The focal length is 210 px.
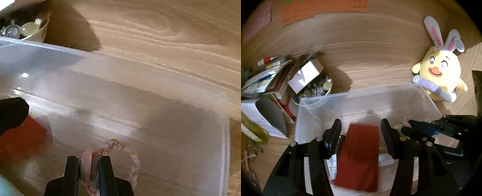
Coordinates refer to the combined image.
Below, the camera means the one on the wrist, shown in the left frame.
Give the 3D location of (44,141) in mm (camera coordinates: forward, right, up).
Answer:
(150, -58, -34)

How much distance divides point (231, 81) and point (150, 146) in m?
0.159

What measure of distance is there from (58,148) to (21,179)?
4.6 centimetres

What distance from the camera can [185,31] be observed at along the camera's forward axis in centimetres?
23.9

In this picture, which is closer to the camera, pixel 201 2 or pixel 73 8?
pixel 201 2

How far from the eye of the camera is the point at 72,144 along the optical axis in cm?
18.9

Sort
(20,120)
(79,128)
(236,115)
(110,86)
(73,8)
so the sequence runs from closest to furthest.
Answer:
(20,120) → (110,86) → (79,128) → (236,115) → (73,8)

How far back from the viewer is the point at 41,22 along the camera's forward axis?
223mm

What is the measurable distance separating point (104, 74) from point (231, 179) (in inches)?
6.36

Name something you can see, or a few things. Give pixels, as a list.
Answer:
- clear plastic bin (222, 158)
- pink braided hair tie (123, 155)

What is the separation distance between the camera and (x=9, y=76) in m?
0.208

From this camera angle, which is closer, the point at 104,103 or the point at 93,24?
the point at 104,103

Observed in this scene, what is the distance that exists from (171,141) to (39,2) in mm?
231

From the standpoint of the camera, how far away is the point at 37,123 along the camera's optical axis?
15.4 centimetres

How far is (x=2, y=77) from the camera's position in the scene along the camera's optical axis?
0.706 feet

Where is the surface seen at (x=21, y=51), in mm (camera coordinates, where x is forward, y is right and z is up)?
(174, -90, 44)

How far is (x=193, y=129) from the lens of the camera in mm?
178

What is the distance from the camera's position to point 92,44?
0.289m
